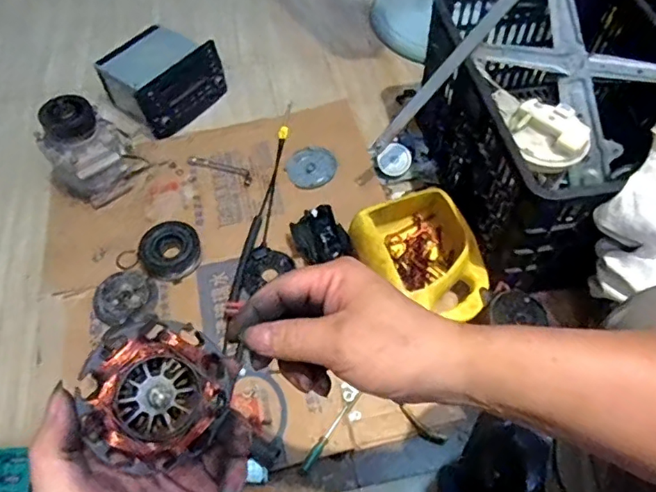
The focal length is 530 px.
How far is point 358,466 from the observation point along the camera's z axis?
29.83 inches

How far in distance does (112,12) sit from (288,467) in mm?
1297

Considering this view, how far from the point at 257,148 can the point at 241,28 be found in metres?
0.45

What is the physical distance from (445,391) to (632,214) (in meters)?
0.50

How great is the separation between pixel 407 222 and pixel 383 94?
0.40m

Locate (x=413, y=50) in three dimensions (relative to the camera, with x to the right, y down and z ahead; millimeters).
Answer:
(206, -470, 1266)

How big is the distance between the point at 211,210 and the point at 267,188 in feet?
0.39

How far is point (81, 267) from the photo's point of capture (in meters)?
0.95

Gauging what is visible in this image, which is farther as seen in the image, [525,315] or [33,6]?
[33,6]

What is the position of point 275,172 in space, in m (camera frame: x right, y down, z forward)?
(-0.105, -0.147, 1.059)

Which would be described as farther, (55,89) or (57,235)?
(55,89)

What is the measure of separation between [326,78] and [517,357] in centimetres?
106.3

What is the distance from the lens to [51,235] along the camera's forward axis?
3.310 ft

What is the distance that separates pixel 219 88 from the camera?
3.896 ft

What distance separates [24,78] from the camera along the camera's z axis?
1.30m

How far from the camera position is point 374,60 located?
4.209 ft

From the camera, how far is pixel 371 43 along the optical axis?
4.252 ft

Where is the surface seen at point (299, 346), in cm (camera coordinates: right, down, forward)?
(-1.5, 5.5, 29.0)

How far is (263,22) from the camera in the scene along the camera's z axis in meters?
1.35

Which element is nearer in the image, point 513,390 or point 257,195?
point 513,390

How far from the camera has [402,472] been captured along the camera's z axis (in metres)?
0.75

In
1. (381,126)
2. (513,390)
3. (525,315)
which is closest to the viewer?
(513,390)

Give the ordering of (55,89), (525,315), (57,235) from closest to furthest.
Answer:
1. (525,315)
2. (57,235)
3. (55,89)
